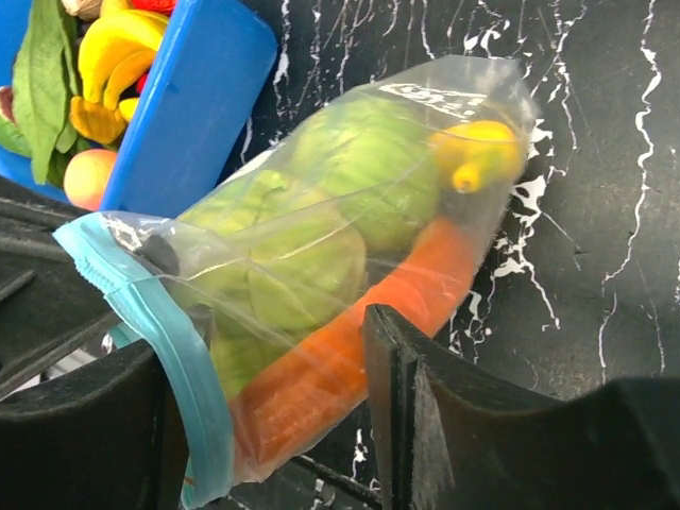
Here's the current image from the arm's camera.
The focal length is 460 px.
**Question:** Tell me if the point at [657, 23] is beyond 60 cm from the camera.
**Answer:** no

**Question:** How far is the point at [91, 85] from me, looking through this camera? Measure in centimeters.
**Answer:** About 46.0 cm.

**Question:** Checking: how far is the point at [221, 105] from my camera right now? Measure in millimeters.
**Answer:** 395 mm, roughly.

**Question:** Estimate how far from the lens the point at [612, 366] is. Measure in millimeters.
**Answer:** Around 276 mm.

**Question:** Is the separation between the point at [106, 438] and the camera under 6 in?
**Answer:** yes

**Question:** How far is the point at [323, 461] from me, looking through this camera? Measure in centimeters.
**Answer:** Approximately 39.0 cm.

